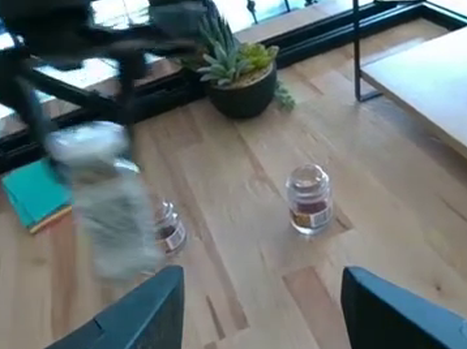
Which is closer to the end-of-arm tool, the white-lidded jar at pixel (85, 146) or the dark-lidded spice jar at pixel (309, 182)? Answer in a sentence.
Closest is the white-lidded jar.
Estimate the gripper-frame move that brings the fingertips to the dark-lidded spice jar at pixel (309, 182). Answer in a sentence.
The gripper should go 6.4 cm right, 5.4 cm down and 27.0 cm forward.
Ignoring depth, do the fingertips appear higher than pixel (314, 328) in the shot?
Yes.
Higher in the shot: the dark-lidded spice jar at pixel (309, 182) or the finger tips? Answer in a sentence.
The dark-lidded spice jar at pixel (309, 182) is higher in the shot.
